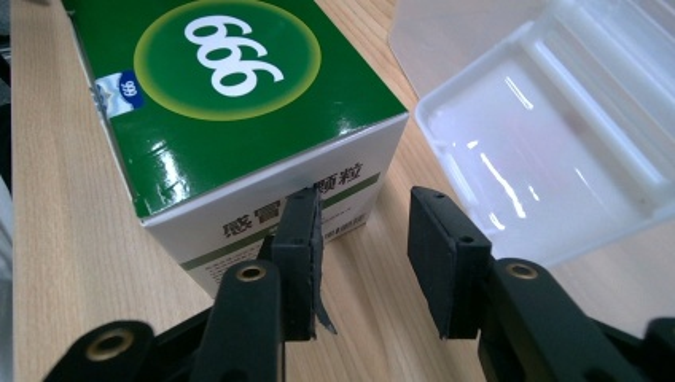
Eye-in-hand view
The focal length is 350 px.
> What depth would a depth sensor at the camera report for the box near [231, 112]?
94 millimeters
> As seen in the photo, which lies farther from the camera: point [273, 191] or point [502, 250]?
Point [502, 250]
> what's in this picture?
a black gripper is reaching toward a printed carton on a wooden surface, with a clear plastic container off to the right.
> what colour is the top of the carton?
it's mostly green.
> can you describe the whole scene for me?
two black gripper fingers come in from the bottom of the view over a light wood-grain surface. on the left is a carton with 999 on its top and chinese writing on its side, and on the right is an empty see-through plastic container with light reflecting off it.
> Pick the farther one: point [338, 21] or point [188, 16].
Point [338, 21]
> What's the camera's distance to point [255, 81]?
100 millimeters
